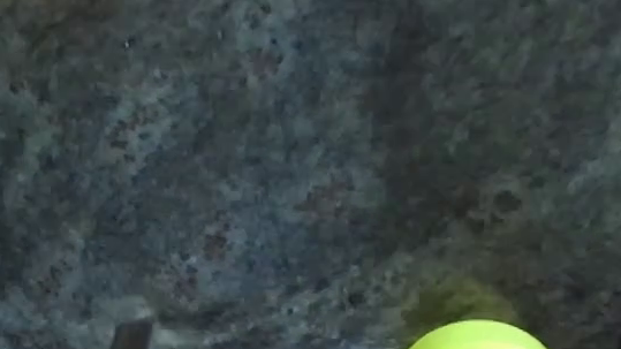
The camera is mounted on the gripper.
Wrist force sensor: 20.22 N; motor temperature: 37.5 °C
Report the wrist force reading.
20.22 N
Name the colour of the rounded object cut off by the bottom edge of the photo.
It is bright yellow-green.
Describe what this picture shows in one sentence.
A dark, mottled, stone-like surface fills the view, with a bright yellow-green rounded object at the bottom edge and part of a dark grey object at the lower left.
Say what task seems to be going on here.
Unclear; no task is evident
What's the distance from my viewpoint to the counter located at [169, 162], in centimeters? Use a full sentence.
The camera is separated from the counter located at [169, 162] by 35.9 centimetres.
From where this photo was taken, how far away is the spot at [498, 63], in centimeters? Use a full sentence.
Along the camera's viewing axis, the spot at [498, 63] is 34.7 centimetres out.
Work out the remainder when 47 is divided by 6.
5
